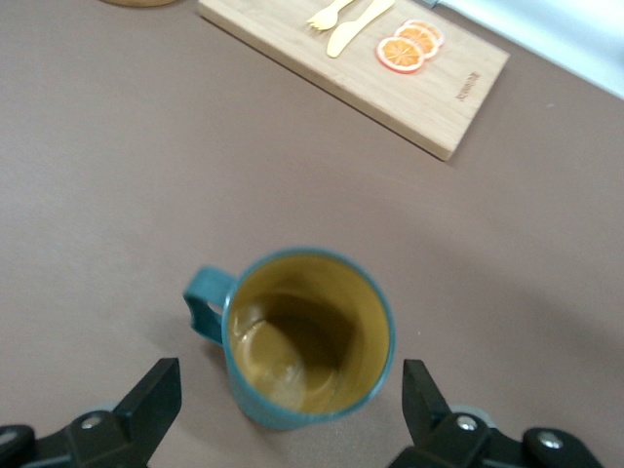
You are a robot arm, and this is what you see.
the cutting board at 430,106 distance (gripper tips)	35cm
the cup at 304,329 from gripper fingertips	10cm
